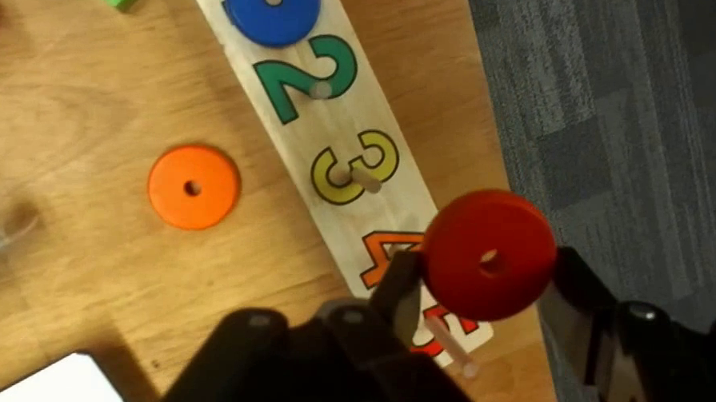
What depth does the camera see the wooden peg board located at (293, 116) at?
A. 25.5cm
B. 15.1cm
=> A
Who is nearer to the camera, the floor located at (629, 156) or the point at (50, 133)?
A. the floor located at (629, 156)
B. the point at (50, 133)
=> B
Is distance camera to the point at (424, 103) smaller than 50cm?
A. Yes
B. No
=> A
